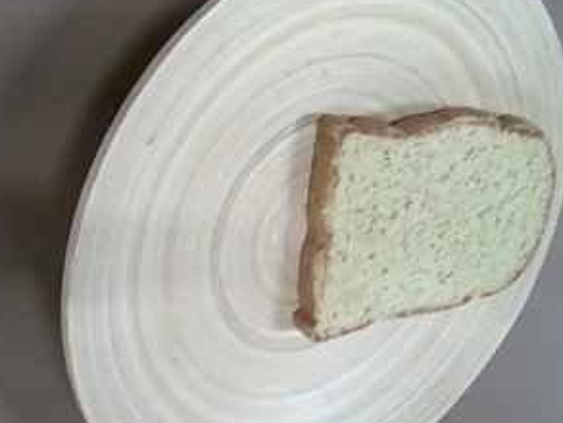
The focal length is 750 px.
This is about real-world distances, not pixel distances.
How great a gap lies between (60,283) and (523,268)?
26.8 cm

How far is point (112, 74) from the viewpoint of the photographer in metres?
0.313

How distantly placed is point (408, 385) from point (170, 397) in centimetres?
17.0

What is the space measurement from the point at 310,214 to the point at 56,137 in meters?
0.139

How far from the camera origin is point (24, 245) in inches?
12.30

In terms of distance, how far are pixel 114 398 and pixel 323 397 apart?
0.151m

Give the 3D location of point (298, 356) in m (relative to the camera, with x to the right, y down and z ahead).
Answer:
(0.009, 0.082, 0.421)

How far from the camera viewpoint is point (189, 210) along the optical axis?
33.6 centimetres

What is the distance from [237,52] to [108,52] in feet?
0.176

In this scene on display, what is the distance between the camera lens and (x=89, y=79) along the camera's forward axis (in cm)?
30.7

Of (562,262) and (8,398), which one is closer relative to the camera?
(8,398)

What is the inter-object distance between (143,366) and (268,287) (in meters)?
0.084

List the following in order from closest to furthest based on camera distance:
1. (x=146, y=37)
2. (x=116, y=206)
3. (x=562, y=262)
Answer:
(x=116, y=206) < (x=146, y=37) < (x=562, y=262)

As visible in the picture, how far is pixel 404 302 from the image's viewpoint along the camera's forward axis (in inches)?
16.67

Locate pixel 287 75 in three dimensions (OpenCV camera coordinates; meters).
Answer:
(0.001, -0.060, 0.343)

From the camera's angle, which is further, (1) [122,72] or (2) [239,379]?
(2) [239,379]

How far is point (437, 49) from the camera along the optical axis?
38.7 centimetres

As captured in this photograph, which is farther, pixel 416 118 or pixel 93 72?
pixel 416 118

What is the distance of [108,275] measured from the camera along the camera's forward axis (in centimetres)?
30.6

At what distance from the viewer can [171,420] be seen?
1.182 feet

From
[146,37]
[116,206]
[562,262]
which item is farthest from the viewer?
[562,262]

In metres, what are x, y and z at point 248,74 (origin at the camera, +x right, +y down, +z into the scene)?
(-0.015, -0.058, 0.324)

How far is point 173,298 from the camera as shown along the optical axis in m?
0.347
